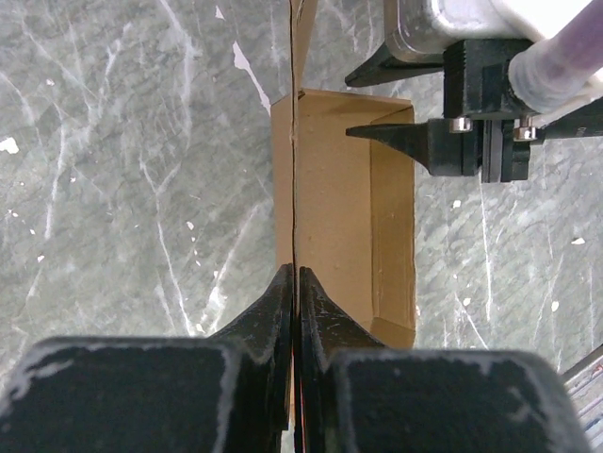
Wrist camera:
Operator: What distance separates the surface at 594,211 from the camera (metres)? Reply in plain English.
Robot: The z-distance from the camera to the surface at 594,211 is 0.380 m.
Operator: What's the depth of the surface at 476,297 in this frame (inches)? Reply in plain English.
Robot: The surface at 476,297 lies at roughly 14.0 in from the camera.
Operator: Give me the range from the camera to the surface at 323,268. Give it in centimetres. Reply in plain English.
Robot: The z-distance from the camera to the surface at 323,268 is 29.9 cm.
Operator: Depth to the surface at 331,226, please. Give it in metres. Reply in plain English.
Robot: The distance from the camera to the surface at 331,226 is 0.294 m.
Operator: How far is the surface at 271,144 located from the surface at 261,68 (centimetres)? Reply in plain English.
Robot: The 3D distance between the surface at 271,144 and the surface at 261,68 comes to 6.1 cm.
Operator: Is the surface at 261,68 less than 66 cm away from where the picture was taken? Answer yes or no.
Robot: Yes.
